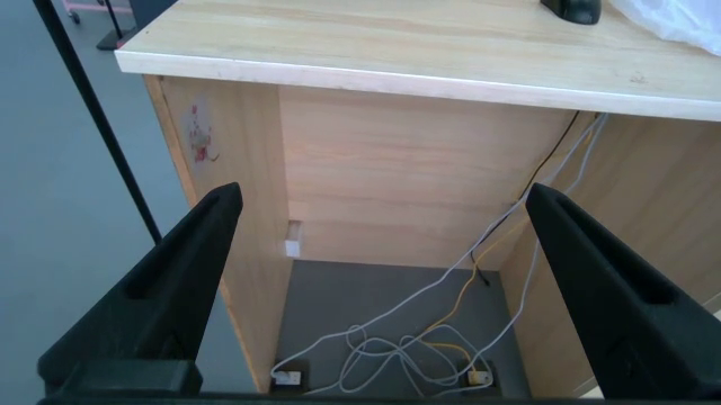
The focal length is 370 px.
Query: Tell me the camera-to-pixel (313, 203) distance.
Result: around 1.125 m
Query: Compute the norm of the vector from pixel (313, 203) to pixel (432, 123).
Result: around 0.422 m
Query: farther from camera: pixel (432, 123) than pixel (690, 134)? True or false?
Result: true
